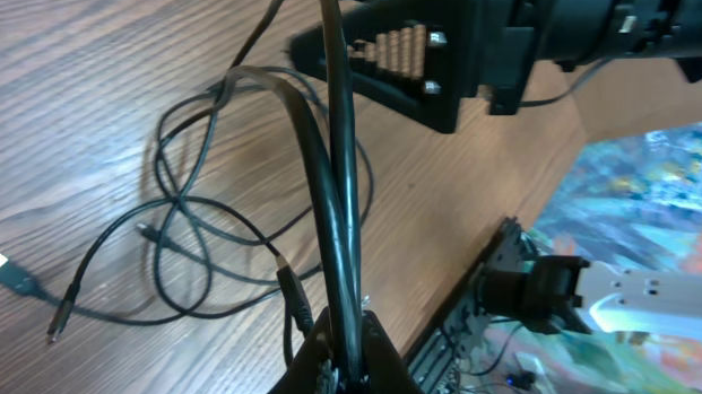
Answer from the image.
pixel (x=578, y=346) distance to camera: 1.240 metres
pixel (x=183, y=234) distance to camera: 0.333 metres
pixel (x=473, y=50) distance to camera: 0.136 metres
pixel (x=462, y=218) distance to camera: 0.562 metres
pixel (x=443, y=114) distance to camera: 0.158 metres
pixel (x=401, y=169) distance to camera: 0.498 metres
